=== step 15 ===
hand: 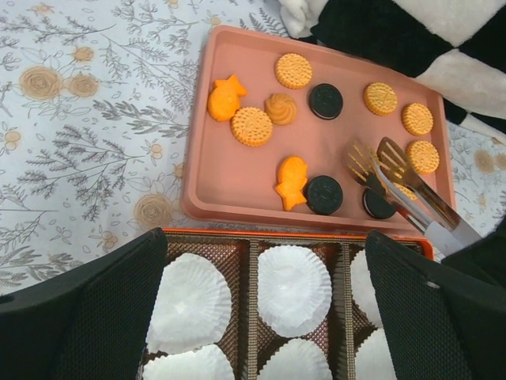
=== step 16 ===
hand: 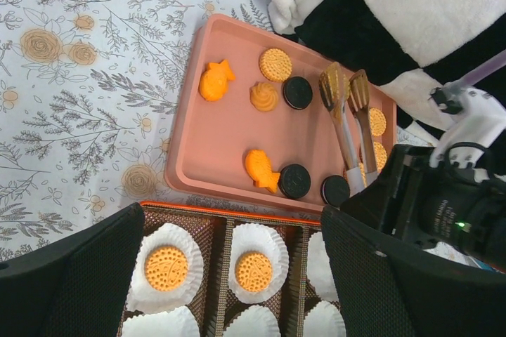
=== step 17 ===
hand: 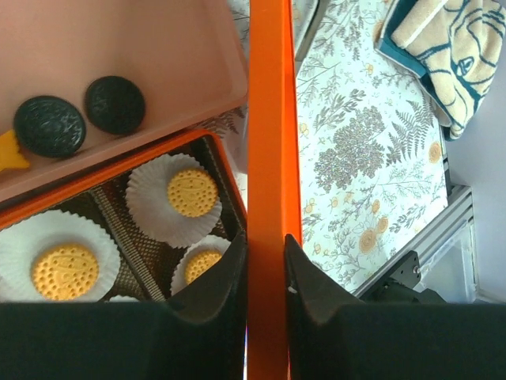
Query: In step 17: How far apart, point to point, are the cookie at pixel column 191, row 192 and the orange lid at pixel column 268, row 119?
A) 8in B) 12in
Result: A)
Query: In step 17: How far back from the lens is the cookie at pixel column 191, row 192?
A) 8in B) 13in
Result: B)
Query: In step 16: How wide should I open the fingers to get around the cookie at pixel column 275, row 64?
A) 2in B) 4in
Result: A)
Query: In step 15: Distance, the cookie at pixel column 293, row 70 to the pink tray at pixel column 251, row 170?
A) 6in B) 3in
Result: A)
